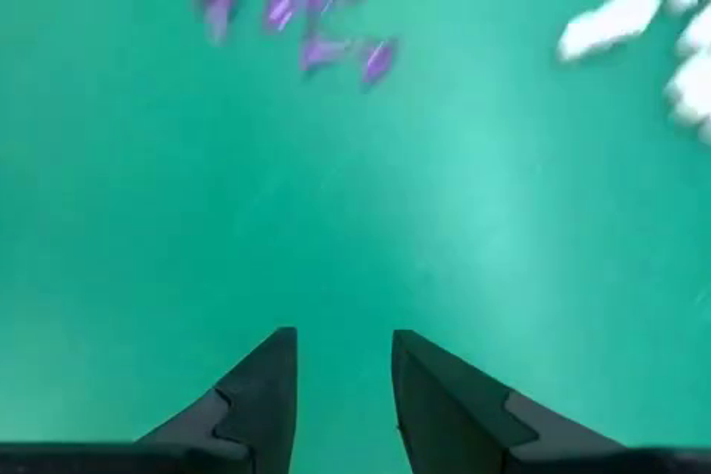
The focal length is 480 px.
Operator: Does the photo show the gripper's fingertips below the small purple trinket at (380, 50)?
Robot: Yes
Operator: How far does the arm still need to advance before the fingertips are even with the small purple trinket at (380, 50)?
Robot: 16 centimeters
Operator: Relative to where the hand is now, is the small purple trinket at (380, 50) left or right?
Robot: Right
